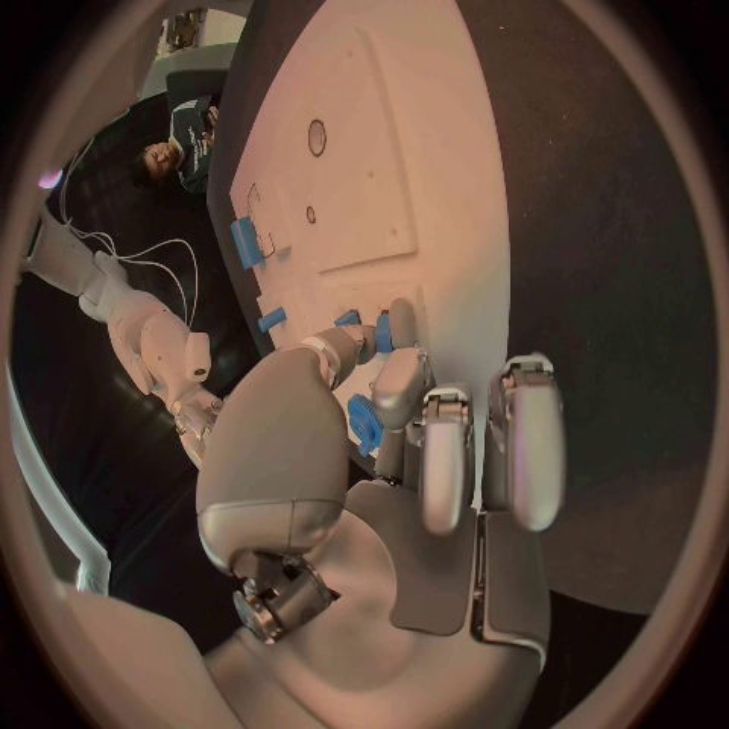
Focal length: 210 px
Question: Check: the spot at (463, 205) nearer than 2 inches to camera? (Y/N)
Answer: N.

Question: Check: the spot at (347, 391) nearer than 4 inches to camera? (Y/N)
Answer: N.

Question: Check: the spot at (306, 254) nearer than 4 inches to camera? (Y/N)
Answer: N.

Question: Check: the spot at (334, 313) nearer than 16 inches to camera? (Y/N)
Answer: Y.

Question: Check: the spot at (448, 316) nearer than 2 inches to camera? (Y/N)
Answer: N.

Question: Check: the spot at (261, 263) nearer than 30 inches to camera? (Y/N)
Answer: Y.

